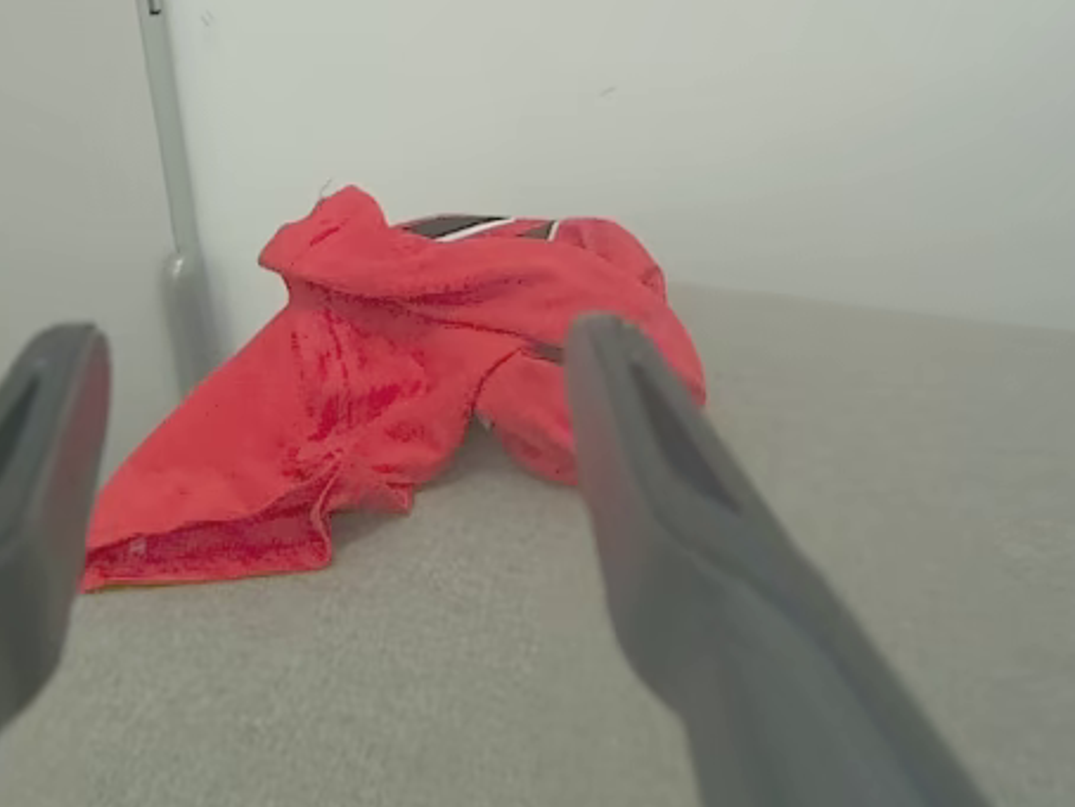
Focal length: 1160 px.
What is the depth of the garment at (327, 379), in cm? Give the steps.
Actual size ≈ 20.3 cm
Endpoints: (138, 445), (657, 265)
Apparent size = √((657 - 138)² + (445 - 265)²) = 549 px
Depth = focal length × actual size / apparent size = 1160 × 20.3 / 549 = 42.9 cm
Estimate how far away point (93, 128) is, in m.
0.794
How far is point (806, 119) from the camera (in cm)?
68.1
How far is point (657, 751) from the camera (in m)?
0.294
